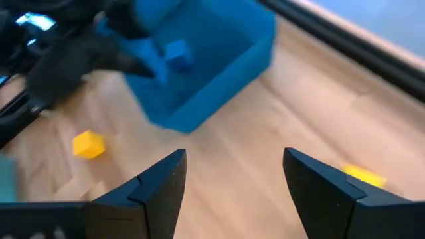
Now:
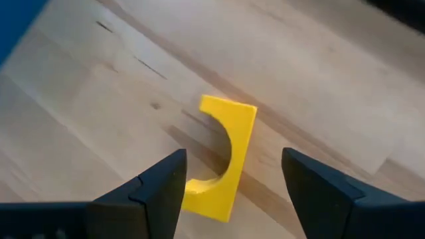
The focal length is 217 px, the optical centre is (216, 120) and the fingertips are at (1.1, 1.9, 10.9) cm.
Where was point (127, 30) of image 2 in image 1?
[289, 114]
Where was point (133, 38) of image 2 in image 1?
[292, 120]
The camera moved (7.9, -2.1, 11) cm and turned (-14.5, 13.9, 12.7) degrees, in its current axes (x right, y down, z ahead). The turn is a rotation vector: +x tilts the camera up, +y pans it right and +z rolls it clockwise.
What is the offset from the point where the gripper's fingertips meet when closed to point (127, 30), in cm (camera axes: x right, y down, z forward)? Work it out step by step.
Match in image 1: (289, 114)
Lens distortion: small
With the camera's turn undone = (289, 114) rotated by (14.5, -13.9, -12.7) degrees = (227, 49)
Shift in x = 227 - 127 = 100 px
Pixels from centre = 227 - 216 = 11 px
Depth = (focal length * move right - pixels from centre * move ahead) / shift = (217 * 7.9 - 11 * 11) / 100 = (1714.3 - 121) / 100 = 1593.3 / 100 = 15.9 cm
Right of the camera = (x - centre x) * depth / focal length = (127 - 216) * 15.9 / 217 = -6.5 cm
Down from the camera = (y - centre y) * depth / focal length = (30 - 120) * 15.9 / 217 = -6.6 cm
From the fingertips = (right, down, depth) - fingertips = (-6.5, -6.6, 15.9) - (1.1, 1.9, 10.9) = (-7.6, -8.5, 5.0) cm
Between the fingers? no
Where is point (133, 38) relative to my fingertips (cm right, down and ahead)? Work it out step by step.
Match in image 1: (292, 120)
Lens distortion: small
With the camera's turn undone = (292, 120) rotated by (14.5, -13.9, -12.7) degrees = (231, 55)
Shift in x = 231 - 133 = 98 px
Pixels from centre = 231 - 216 = 15 px
Depth = (focal length * move right - pixels from centre * move ahead) / shift = (217 * 7.9 - 15 * 11) / 98 = (1714.3 - 165) / 98 = 1549.3 / 98 = 15.8 cm
Right of the camera = (x - centre x) * depth / focal length = (133 - 216) * 15.8 / 217 = -6.0 cm
Down from the camera = (y - centre y) * depth / focal length = (38 - 120) * 15.8 / 217 = -6.0 cm
From the fingertips = (right, down, depth) - fingertips = (-6.0, -6.0, 15.8) - (1.1, 1.9, 10.9) = (-7.1, -7.9, 4.9) cm
Between the fingers? no
